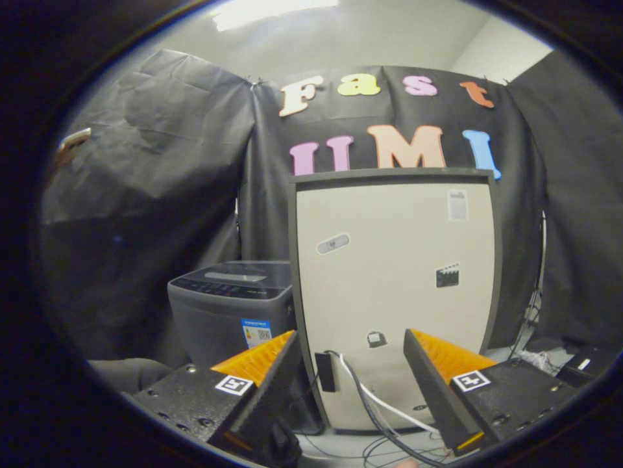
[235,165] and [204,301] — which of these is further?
[235,165]

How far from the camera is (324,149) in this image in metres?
0.69

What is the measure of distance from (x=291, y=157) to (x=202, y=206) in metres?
0.37

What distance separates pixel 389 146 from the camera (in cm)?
62.2

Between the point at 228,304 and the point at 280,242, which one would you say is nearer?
the point at 228,304

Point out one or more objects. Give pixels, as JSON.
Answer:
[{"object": "machine", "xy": [256, 333]}]

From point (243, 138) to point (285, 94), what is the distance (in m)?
0.31

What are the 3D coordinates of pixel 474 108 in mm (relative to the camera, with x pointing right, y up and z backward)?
(642, 642, -546)

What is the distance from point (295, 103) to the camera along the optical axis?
742 mm

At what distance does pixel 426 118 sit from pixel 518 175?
429mm

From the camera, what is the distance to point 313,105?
717mm

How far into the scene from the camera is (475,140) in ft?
1.75

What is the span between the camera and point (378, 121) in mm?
639

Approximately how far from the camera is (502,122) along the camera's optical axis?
0.51 metres

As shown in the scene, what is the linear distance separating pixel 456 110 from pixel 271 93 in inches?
32.08

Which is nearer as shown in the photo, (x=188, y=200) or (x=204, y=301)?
(x=204, y=301)

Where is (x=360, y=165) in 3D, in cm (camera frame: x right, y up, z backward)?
(15.1, 25.9, -65.1)

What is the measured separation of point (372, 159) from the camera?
638 mm
